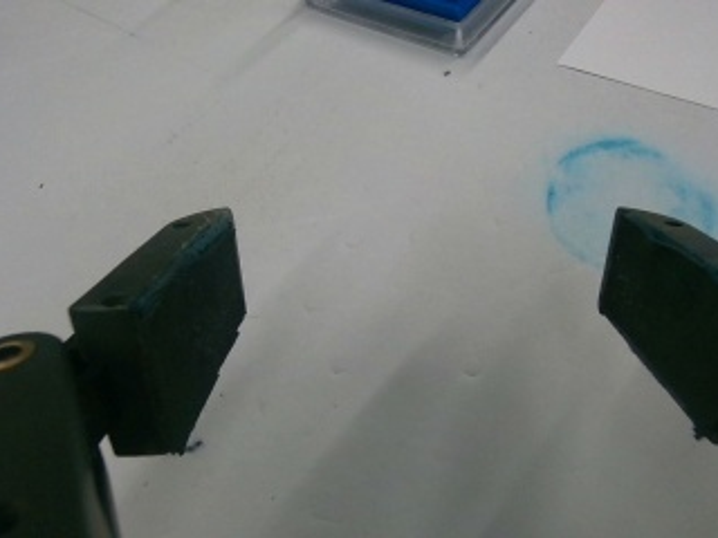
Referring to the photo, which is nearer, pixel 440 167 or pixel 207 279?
pixel 207 279

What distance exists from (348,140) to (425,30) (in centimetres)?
5.9

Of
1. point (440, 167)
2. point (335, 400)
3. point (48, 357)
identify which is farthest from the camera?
point (440, 167)

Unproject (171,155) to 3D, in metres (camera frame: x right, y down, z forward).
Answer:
(-0.073, -0.044, 0.196)

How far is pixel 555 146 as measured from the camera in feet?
0.507

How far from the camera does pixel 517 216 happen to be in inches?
5.71

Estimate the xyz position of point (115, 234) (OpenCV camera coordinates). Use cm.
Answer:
(-8.7, -1.2, 18.1)

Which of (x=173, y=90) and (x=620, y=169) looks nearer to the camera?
(x=620, y=169)

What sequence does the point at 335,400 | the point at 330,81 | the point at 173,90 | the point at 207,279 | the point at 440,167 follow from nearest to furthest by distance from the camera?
the point at 207,279 → the point at 335,400 → the point at 440,167 → the point at 330,81 → the point at 173,90

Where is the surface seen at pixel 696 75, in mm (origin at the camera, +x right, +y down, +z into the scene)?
(114, -66, 155)

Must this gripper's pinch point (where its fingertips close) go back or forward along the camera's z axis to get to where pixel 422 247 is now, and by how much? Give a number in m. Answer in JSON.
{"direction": "forward", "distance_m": 0.040}

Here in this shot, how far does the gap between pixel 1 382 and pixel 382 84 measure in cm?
16.1

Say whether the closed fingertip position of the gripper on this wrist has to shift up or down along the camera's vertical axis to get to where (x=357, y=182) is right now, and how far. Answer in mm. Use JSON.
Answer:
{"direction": "up", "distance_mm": 25}

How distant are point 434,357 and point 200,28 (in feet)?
0.661

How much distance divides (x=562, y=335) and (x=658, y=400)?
0.027 meters

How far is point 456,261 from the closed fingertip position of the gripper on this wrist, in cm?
3.9

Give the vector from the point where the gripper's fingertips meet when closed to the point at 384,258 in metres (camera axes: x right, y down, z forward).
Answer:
(-0.005, 0.001, 0.042)

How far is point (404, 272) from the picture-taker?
145 mm

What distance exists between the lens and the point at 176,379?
7.8cm

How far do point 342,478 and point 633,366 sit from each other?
7.7 cm

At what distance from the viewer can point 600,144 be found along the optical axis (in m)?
0.151

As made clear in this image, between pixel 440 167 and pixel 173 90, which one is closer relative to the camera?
pixel 440 167

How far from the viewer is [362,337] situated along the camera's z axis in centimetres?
13.8

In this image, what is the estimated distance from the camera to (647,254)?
0.084 metres

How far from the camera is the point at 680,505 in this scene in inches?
3.91

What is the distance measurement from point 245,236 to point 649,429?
0.426 feet

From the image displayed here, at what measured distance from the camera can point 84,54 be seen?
25.1 cm
